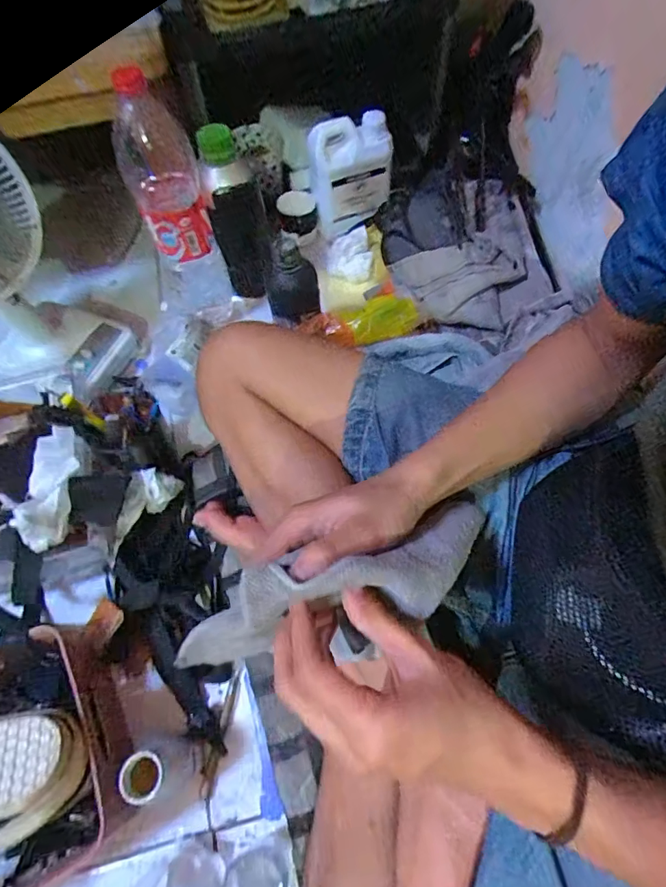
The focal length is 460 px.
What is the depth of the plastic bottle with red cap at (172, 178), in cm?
58.6
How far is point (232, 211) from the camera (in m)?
0.63
